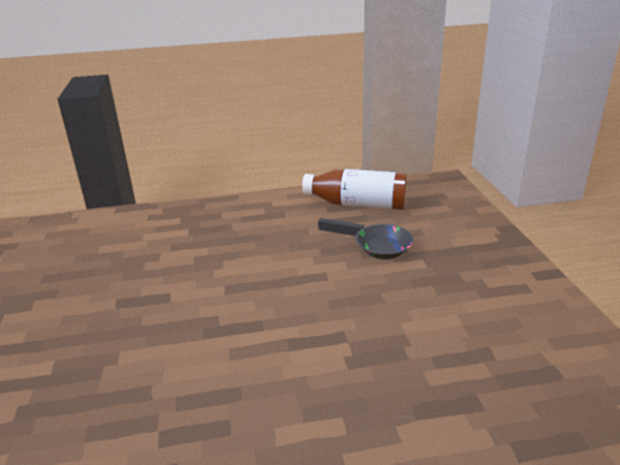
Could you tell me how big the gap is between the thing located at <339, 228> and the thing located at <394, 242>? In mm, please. 5
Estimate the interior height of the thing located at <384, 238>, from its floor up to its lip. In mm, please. 13
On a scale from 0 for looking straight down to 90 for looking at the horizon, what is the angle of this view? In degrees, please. 60
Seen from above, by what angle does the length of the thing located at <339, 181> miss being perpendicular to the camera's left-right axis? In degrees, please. 76
